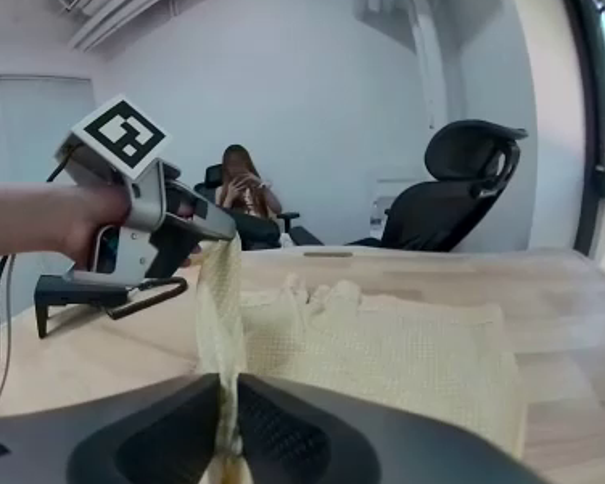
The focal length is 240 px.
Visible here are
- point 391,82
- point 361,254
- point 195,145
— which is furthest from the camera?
point 195,145

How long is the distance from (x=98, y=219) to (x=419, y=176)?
190.8 cm

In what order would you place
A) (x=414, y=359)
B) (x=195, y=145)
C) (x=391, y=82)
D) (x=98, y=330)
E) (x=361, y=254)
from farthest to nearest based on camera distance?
1. (x=195, y=145)
2. (x=391, y=82)
3. (x=361, y=254)
4. (x=98, y=330)
5. (x=414, y=359)

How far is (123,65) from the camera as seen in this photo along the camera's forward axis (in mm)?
1724

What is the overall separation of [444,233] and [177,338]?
2.894 ft

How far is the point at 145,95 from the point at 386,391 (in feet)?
8.82

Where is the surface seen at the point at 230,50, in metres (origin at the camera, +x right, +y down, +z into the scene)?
(-0.475, -1.565, 1.629)

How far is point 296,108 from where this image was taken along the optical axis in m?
1.72

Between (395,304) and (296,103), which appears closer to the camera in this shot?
(395,304)

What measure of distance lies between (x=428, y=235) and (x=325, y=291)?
0.55 metres

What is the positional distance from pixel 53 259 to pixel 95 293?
2.02 meters

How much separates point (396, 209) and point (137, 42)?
281.8 centimetres

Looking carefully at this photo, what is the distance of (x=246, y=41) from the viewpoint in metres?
1.60

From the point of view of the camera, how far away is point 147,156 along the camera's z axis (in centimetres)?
16.7

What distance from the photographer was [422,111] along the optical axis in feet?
5.23

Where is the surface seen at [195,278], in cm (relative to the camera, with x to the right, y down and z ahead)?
(-23.7, 8.4, 50.2)

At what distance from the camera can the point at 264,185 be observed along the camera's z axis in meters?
1.48

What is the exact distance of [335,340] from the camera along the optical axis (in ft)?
0.96

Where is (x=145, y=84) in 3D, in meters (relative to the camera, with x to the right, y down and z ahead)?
(-1.386, -1.567, 1.762)

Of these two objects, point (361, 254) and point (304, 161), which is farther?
point (304, 161)

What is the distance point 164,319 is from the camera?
357mm

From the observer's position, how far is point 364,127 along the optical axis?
66.82 inches

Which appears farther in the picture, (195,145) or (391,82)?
(195,145)
